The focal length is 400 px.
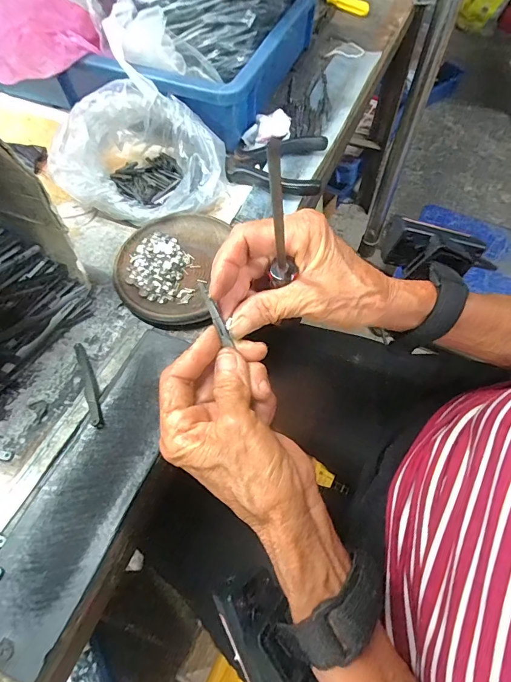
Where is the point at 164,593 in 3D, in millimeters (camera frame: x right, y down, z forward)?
(-184, 509, 813)

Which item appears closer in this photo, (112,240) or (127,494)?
(127,494)

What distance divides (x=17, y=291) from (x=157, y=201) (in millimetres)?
156

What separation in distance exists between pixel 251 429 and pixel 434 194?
4.456ft

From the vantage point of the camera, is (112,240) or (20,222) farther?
(112,240)

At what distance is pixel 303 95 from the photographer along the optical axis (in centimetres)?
47.0

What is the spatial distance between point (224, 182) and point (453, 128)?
147.2 centimetres

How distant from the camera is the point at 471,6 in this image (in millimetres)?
1747

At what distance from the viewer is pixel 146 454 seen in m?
0.268

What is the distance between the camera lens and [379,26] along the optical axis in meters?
0.557

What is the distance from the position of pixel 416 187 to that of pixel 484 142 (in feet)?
1.242

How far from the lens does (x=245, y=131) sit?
43.0 centimetres

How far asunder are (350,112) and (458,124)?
1335 millimetres

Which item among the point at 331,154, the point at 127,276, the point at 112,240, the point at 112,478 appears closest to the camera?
the point at 112,478

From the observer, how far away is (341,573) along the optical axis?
0.698 ft

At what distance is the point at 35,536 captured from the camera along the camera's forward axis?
9.65 inches

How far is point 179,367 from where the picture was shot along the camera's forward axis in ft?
0.764

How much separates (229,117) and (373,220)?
26.45 inches

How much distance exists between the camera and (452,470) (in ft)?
0.934

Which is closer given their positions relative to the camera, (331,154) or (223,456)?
(223,456)

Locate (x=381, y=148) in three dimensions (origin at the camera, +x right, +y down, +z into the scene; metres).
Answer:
(0.337, -0.515, 1.080)

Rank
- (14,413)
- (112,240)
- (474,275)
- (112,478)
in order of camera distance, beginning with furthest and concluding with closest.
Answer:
1. (474,275)
2. (112,240)
3. (14,413)
4. (112,478)

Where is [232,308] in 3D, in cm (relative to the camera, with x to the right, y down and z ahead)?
(-1.4, -2.0, 25.0)
